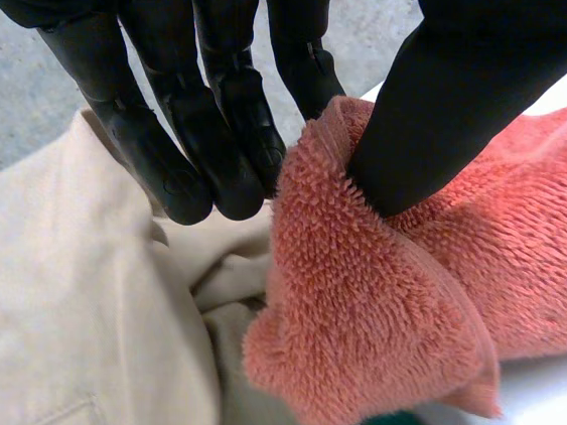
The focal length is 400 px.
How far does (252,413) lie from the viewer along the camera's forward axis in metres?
0.15

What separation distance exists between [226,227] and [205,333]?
0.07 metres

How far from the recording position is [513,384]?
152 mm

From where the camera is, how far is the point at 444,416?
153mm

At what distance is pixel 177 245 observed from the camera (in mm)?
197

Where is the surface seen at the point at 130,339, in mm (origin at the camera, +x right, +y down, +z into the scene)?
(-60, 50, 152)

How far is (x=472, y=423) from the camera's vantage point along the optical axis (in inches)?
5.91

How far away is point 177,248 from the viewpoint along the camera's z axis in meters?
0.20

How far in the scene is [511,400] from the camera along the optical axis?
0.15m

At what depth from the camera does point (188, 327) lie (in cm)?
15.8

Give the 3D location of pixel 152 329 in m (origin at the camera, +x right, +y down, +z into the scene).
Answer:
(-0.052, 0.046, 0.154)

